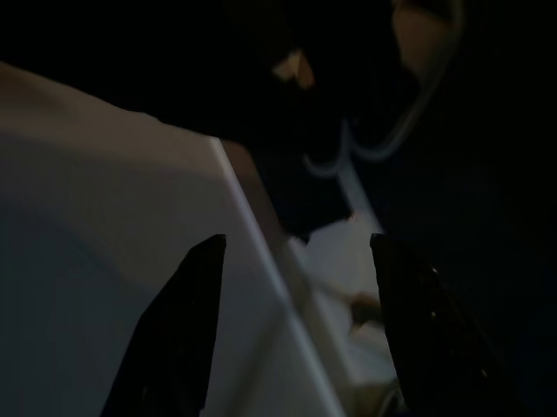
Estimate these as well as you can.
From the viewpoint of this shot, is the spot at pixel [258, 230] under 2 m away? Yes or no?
Yes.
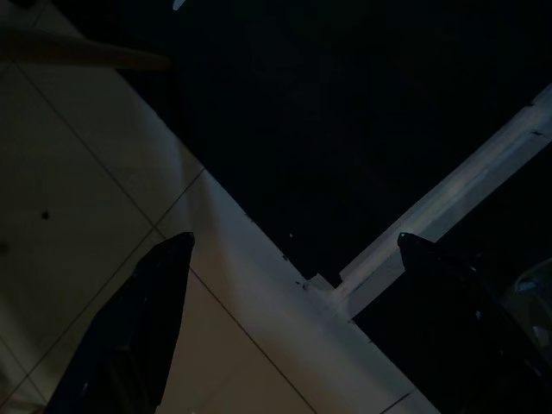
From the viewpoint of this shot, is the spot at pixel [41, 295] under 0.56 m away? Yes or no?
No.
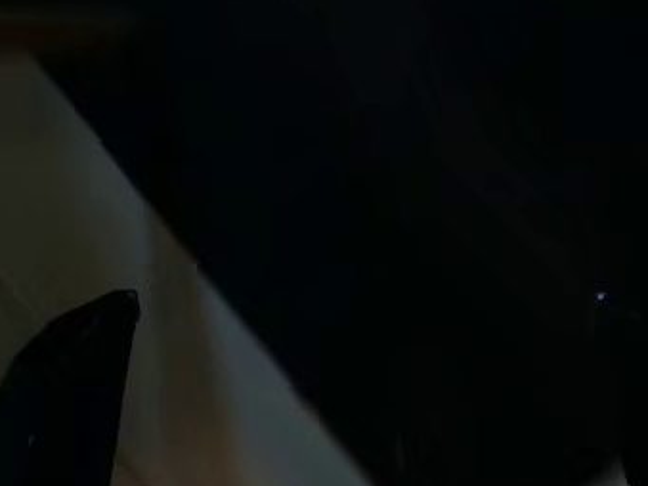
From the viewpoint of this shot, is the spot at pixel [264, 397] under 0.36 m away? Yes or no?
No.
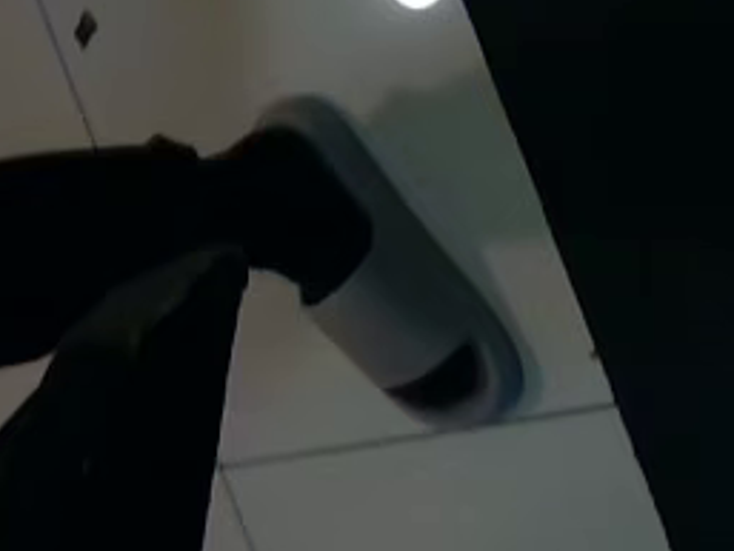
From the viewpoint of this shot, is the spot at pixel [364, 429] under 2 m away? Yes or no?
Yes.
